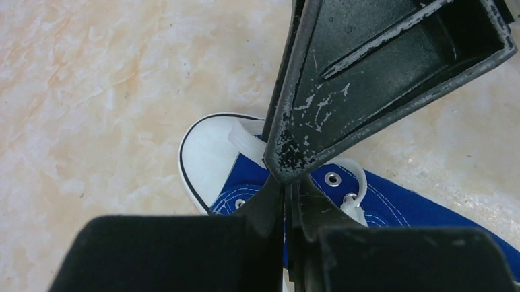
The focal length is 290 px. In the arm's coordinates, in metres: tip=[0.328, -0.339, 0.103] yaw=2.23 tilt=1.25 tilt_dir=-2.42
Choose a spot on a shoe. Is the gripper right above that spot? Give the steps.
Shoe: at (225, 174)
Going straight down, the gripper lands at: (310, 195)
Offset right in the picture ≈ -0.054 m
Offset up in the picture ≈ 0.009 m
Picture right, in the arm's axes = (cos(yaw), sin(yaw)) = (cos(2.23), sin(2.23)) = (-0.612, 0.790)
Picture up, in the arm's axes = (-sin(yaw), cos(yaw)) = (-0.790, -0.612)
Move = offset right · picture right + offset up · picture up = -0.054 · (-0.612, 0.790) + 0.009 · (-0.790, -0.612) = (0.026, -0.048) m
New position = tip + move = (0.328, -0.339) + (0.026, -0.048) = (0.354, -0.387) m
Length of the move = √(0.026² + (-0.048)²) = 0.055 m
Lined up (within 0.02 m)? 0.055 ≥ 0.02, so no
